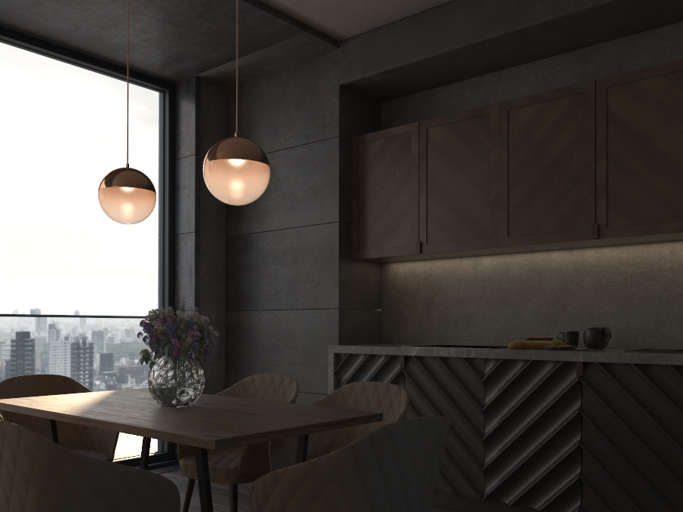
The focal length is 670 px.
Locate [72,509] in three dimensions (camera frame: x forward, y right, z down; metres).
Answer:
(1.64, -0.69, 0.65)

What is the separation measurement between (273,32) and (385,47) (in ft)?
2.42

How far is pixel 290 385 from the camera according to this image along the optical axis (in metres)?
3.24

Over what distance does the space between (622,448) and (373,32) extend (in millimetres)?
3008

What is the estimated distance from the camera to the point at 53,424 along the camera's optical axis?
2.64 meters

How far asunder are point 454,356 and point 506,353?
12.7 inches

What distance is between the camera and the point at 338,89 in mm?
4759

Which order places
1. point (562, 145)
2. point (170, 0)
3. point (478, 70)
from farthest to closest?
point (478, 70) → point (170, 0) → point (562, 145)

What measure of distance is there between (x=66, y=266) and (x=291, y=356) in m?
1.70

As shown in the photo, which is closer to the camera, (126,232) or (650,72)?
(650,72)

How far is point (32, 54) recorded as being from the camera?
459 centimetres

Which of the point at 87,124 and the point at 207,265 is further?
the point at 207,265

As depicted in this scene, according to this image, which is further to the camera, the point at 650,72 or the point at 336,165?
the point at 336,165

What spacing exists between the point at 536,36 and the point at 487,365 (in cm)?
192

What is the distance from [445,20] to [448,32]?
0.08 meters

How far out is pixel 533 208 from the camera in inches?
154

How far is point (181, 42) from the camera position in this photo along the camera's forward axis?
15.3ft

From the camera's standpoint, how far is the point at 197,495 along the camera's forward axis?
13.5 feet

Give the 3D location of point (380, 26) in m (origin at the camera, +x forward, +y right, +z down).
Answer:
(4.56, 0.26, -1.50)

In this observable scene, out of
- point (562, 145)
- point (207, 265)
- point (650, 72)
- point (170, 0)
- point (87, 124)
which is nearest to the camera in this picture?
point (650, 72)

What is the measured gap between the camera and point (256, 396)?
3.35m

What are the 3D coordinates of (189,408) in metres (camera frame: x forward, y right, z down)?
(2.44, -0.57, 0.57)

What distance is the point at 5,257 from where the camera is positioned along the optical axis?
431cm
